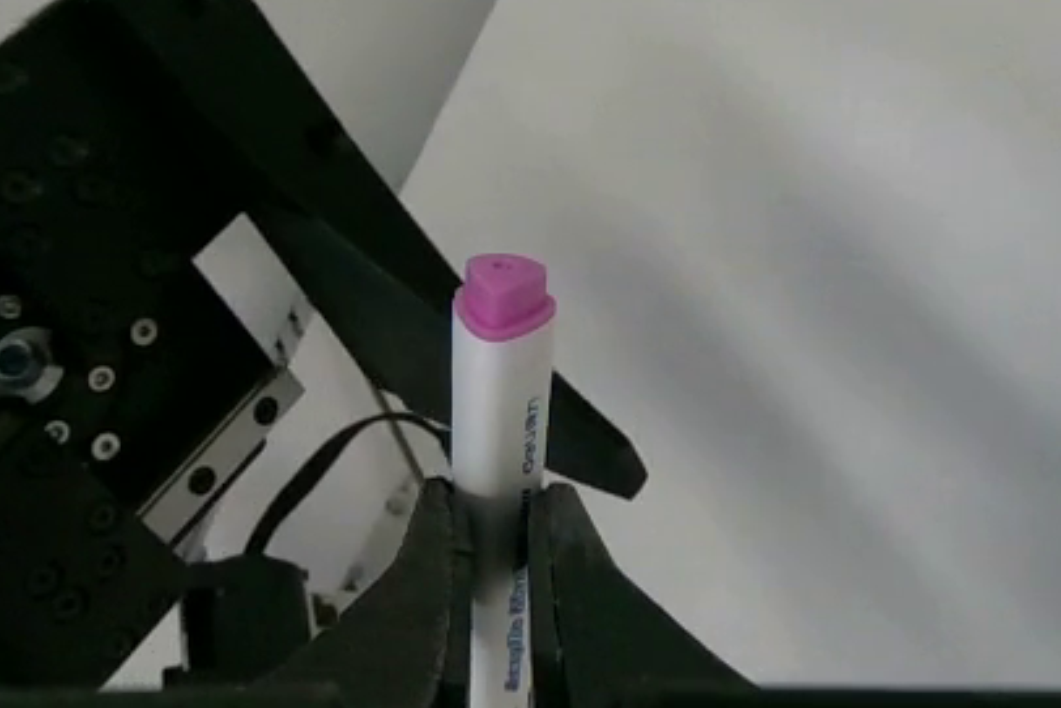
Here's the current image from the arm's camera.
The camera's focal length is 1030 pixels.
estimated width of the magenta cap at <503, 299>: 11mm
